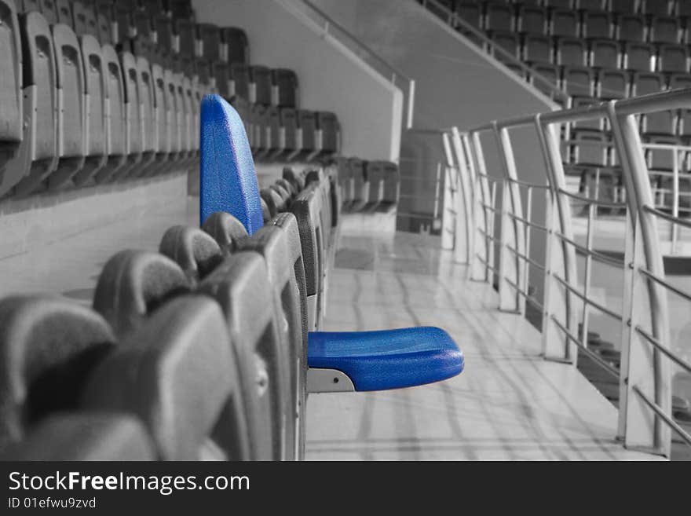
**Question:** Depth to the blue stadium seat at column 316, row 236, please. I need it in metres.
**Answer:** 3.49 m

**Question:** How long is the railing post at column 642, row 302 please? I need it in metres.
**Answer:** 1.02 m

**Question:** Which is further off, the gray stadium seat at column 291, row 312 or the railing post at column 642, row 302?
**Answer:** the railing post

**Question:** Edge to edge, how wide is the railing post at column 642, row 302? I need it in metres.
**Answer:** 0.11 m

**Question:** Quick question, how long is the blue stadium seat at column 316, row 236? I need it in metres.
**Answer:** 0.89 m

